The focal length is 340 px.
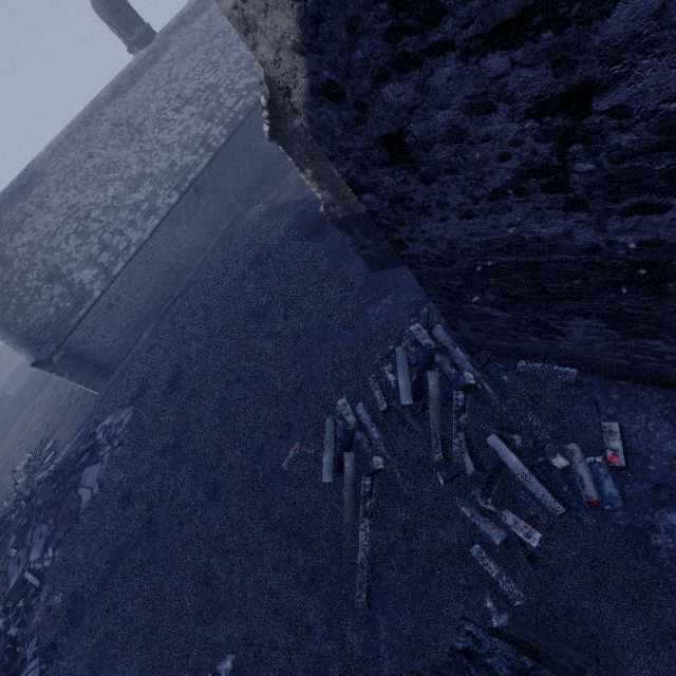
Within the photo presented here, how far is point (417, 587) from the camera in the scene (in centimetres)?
448

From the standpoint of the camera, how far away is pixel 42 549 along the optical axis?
12.0 meters

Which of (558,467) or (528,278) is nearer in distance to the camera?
(528,278)

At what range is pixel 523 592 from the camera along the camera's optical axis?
3.52 meters

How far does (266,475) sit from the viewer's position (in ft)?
24.2

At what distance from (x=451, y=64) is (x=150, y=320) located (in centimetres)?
2127

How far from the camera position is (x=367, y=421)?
19.5 feet

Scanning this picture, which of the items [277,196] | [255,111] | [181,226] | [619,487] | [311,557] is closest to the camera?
[619,487]

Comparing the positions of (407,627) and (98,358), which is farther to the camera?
(98,358)

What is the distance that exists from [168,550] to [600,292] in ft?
30.3

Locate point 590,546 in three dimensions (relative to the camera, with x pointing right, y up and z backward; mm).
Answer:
(2647, -2183, -3537)

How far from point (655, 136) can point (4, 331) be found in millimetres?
24389

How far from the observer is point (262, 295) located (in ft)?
38.4

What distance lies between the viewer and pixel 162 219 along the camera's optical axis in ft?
62.8

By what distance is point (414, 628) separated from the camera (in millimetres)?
4086

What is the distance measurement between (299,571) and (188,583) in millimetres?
2788

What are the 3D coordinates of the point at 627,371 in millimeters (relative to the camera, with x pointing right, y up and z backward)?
(3538, -406, -4125)

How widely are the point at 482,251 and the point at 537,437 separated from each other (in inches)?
105

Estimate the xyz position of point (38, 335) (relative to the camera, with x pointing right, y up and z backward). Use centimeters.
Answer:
(-1543, 14, -1742)

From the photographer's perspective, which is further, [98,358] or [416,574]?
[98,358]

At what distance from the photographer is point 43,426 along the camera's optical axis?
22.2 meters

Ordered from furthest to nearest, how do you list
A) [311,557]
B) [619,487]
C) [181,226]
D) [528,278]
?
[181,226], [311,557], [619,487], [528,278]

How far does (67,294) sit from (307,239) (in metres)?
14.4
